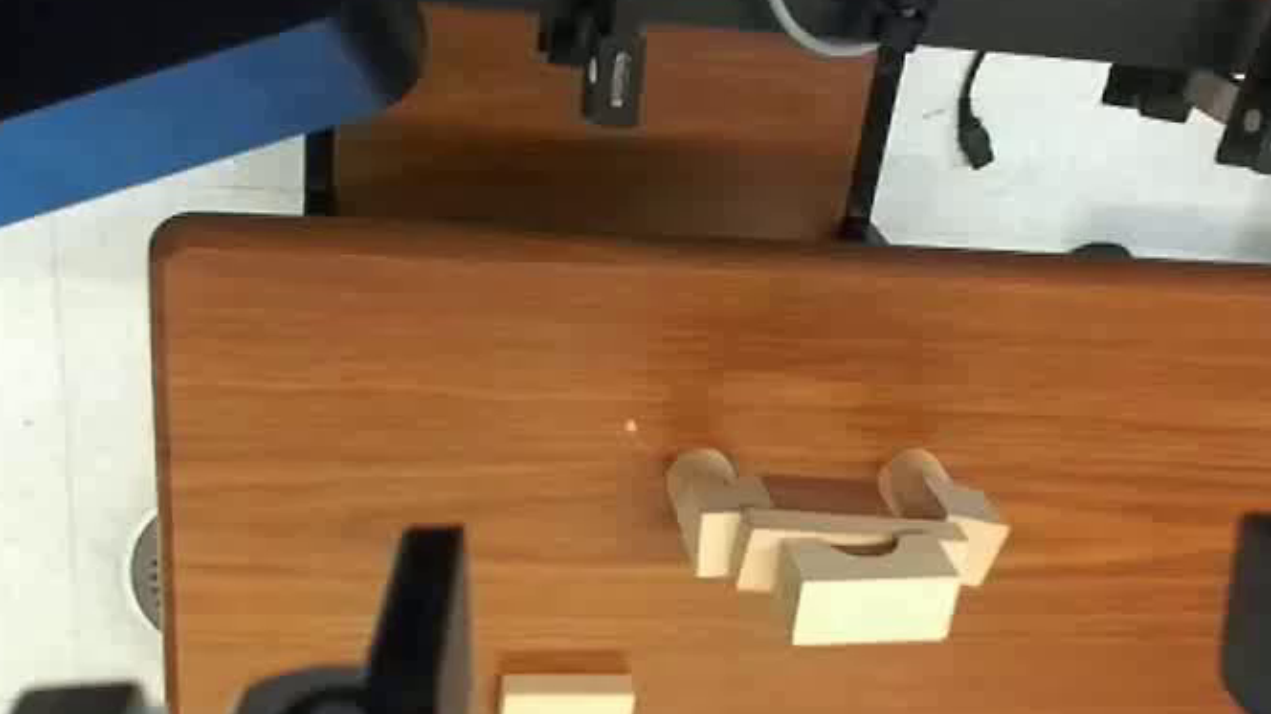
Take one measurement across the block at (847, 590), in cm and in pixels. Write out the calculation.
Actual size ~ 7.3 cm
Edge pixels: (776, 593), (961, 586)
Size in pixels = sqrt((961 - 776)**2 + (593 - 586)**2) = 185 px
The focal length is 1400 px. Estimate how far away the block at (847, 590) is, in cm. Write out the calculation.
Depth = focal length * actual size / size in pixels = 1400 * 7.3 / 185 = 55.2 cm
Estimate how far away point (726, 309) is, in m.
0.584
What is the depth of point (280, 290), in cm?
55.0
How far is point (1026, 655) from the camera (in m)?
0.721
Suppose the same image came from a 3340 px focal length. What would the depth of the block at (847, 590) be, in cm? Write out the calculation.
Depth = focal length * actual size / size in pixels = 3340 * 7.3 / 185 = 131.8 cm
